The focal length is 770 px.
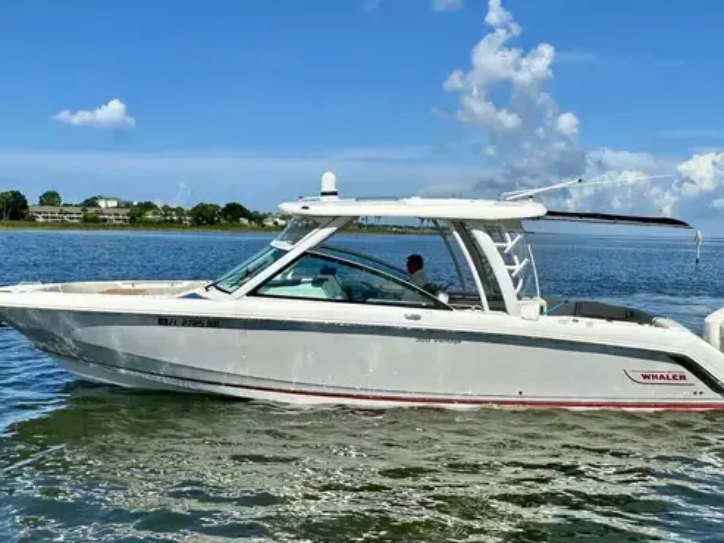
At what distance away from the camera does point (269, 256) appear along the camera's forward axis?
366 inches

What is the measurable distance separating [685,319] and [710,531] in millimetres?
15582

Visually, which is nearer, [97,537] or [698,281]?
[97,537]

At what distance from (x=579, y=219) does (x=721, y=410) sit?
2.93 m

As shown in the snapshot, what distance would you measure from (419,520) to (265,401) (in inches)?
139

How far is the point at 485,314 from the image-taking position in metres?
8.92

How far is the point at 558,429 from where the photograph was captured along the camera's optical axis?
8753 mm

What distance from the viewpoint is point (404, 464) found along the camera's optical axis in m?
7.55

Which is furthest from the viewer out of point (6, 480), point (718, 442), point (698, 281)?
point (698, 281)

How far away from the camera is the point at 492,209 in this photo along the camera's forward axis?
9279mm

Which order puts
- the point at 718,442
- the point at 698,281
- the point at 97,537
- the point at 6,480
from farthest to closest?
the point at 698,281 → the point at 718,442 → the point at 6,480 → the point at 97,537

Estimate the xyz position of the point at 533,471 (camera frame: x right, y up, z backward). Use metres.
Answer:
(1.66, -1.94, -7.45)

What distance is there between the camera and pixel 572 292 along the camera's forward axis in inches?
1066

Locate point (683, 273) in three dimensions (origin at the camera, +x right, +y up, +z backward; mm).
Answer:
(19122, -132, -45725)

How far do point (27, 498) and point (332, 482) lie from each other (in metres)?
2.58

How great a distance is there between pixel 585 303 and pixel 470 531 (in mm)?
5063

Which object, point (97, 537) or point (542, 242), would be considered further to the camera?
point (542, 242)

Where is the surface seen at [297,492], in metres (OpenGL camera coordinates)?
(-0.56, -1.93, -6.76)

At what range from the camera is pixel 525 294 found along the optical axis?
9548 millimetres

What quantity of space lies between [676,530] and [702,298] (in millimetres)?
24231

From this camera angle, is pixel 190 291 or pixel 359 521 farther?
pixel 190 291

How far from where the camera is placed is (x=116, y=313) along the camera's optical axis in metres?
9.00

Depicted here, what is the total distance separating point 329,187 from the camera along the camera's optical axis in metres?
9.76
